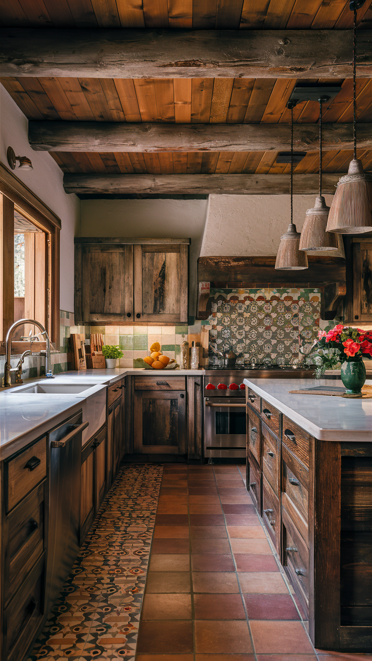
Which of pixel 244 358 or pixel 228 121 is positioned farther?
pixel 244 358

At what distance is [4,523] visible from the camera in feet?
4.05

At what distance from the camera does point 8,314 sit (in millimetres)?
2678

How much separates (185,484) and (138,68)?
9.75 feet

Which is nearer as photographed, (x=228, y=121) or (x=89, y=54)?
(x=89, y=54)

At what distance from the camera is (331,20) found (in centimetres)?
220

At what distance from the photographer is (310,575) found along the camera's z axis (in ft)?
5.17

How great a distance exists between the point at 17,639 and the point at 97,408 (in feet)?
4.75

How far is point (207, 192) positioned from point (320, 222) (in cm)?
222

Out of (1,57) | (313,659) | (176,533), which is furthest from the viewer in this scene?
(176,533)

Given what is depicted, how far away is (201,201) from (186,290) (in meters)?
1.12

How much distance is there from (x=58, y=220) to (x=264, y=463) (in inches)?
107

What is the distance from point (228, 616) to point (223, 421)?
2357 mm

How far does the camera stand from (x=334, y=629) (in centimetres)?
157

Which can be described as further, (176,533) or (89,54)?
(176,533)

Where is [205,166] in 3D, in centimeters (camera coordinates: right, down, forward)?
(19, -154, 405)

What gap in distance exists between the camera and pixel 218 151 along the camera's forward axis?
3.28m

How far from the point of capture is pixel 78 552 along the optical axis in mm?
2391

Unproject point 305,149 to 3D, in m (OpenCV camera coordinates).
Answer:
(0.91, -1.38, 3.30)

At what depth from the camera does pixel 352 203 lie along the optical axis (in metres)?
1.76

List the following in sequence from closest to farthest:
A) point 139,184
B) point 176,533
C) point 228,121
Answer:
point 176,533 → point 228,121 → point 139,184

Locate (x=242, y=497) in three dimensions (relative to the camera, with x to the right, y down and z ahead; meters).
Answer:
(0.43, 1.26, 3.28)

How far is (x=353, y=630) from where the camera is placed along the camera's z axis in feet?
5.12
